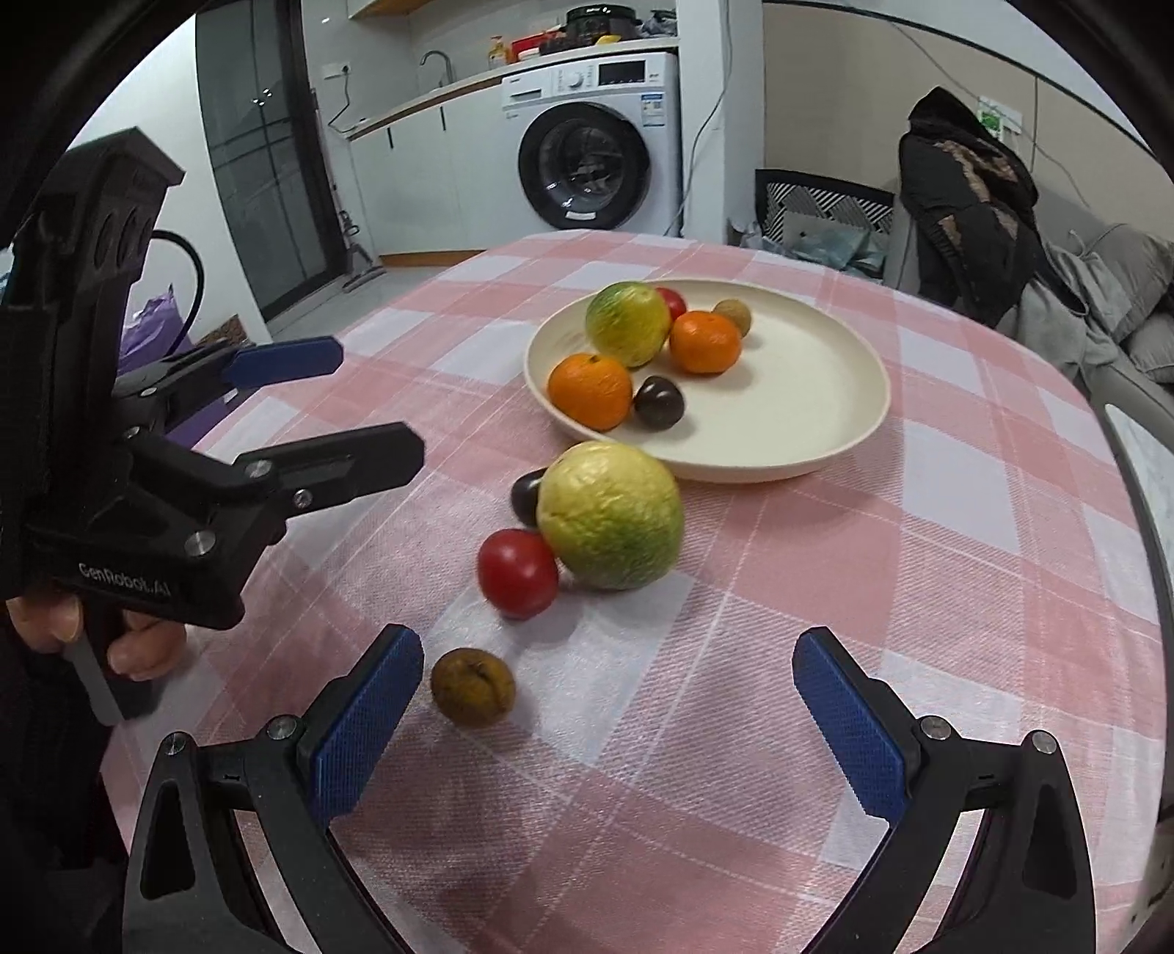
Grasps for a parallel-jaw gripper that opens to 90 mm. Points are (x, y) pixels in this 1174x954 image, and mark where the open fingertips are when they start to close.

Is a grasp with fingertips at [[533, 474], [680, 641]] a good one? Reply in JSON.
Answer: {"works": true}

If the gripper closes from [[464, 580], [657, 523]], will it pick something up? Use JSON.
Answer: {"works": false, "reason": "finger_hits_object"}

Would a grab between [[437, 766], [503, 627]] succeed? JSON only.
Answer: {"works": true}

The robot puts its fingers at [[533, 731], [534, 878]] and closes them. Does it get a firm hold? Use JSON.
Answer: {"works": false, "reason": "misses"}

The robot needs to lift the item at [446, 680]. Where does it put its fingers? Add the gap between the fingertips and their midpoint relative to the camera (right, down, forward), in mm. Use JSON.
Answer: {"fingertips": [[437, 749], [534, 649]], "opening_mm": 47, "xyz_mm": [-39, 61, 131]}

